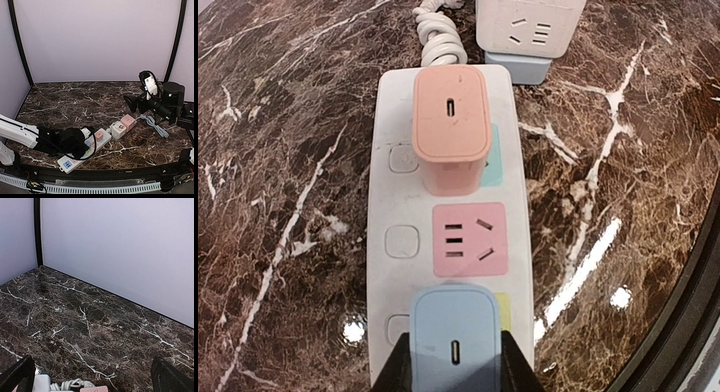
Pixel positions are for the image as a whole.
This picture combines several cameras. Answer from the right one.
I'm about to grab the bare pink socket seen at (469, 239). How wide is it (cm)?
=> 3.2 cm.
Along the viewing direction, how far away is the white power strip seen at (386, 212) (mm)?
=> 123 mm.
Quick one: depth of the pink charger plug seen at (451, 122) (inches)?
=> 3.8 in.
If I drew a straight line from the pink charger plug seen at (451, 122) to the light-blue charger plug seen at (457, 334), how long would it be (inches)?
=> 2.7 in.
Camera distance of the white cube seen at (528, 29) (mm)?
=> 130 mm.
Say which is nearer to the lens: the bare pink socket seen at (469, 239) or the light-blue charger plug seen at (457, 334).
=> The light-blue charger plug.
